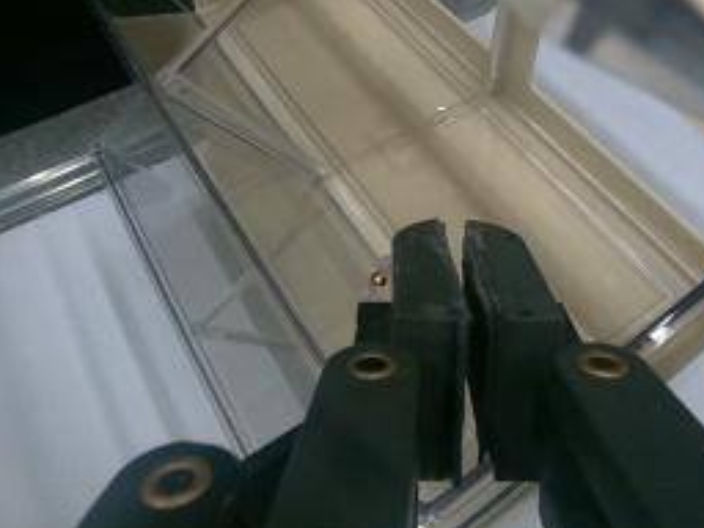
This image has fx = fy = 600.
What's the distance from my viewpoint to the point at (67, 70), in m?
1.056 m
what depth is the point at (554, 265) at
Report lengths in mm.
208 mm
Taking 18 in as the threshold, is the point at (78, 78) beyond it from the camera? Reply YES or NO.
YES
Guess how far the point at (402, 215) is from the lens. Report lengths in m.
0.224 m
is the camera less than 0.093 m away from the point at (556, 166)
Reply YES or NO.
NO
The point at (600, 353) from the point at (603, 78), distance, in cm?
40.2 cm
